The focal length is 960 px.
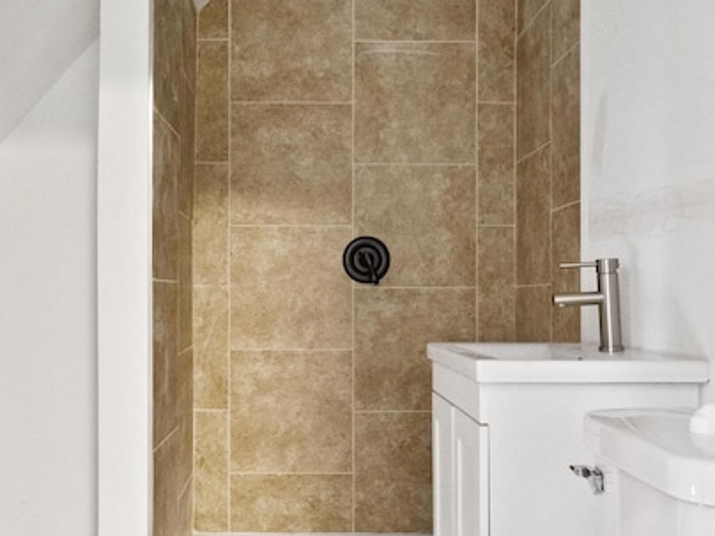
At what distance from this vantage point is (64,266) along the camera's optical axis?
2653 millimetres

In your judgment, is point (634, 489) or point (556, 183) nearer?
point (634, 489)

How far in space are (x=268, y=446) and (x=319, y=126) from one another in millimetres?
1144

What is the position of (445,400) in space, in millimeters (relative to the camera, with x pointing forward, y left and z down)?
(2097, -188, 287)

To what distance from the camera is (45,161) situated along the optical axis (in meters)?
2.65

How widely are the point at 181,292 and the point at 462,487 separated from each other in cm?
139

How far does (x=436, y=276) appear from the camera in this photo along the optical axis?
3404 millimetres

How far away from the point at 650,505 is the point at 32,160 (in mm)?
2002

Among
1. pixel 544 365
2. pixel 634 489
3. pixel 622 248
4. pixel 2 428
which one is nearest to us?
pixel 634 489

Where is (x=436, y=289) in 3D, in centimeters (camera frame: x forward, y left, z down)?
(340, -28, 7)

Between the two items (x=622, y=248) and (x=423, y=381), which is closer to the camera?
(x=622, y=248)

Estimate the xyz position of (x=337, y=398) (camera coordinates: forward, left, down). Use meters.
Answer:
(3.38, 0.07, 0.46)

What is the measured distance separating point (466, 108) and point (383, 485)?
1.36 metres

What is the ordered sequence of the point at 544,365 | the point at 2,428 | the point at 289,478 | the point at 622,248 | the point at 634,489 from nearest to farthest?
the point at 634,489 < the point at 544,365 < the point at 622,248 < the point at 2,428 < the point at 289,478

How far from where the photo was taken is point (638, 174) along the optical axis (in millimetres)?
2131

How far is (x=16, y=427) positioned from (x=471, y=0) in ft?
6.89

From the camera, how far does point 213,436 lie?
3.35 meters

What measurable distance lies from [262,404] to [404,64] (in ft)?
4.27

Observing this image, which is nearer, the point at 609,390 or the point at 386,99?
the point at 609,390

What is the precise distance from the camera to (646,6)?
2.09m

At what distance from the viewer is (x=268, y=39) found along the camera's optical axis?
3360 mm

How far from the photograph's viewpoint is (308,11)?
3370mm

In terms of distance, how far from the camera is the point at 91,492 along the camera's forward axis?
105 inches
